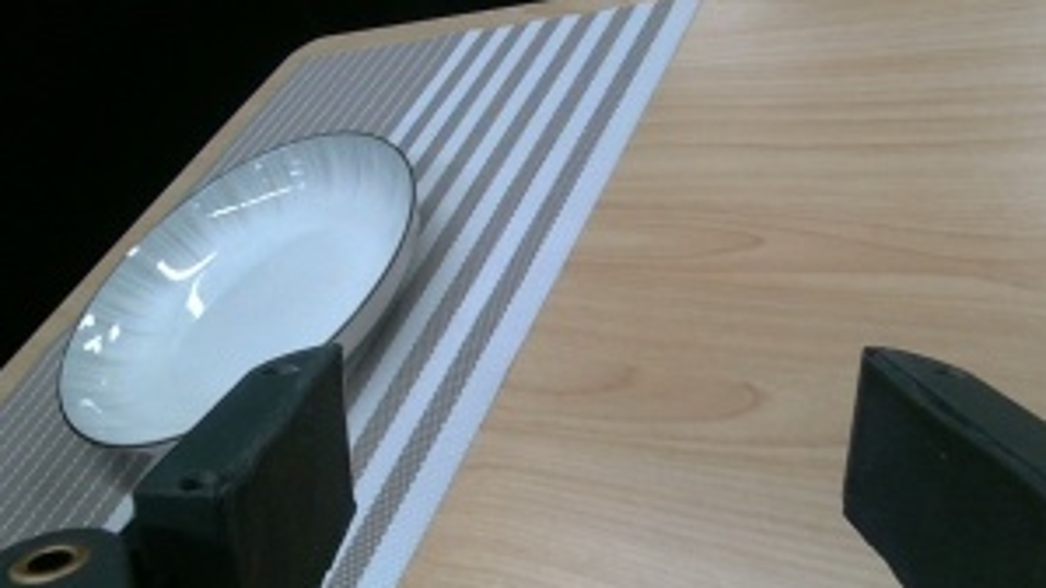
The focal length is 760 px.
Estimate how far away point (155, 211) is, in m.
0.483
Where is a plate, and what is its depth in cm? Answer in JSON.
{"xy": [264, 274], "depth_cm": 37.5}
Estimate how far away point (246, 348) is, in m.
0.344
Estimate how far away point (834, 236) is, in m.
0.252
